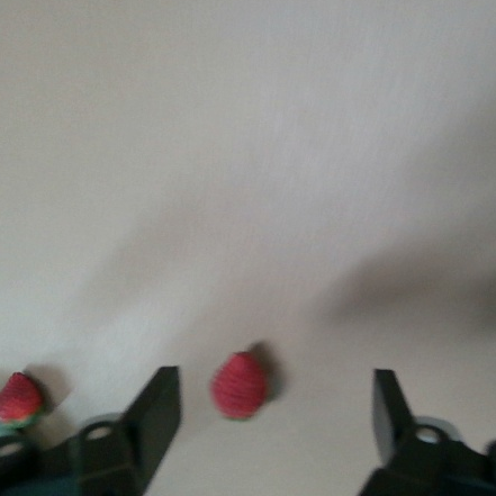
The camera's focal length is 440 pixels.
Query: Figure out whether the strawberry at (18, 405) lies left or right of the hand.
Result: left
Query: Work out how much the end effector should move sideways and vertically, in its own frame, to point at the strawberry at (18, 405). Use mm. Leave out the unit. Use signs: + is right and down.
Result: [-194, 83]
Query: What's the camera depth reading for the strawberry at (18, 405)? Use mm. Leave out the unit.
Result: 307
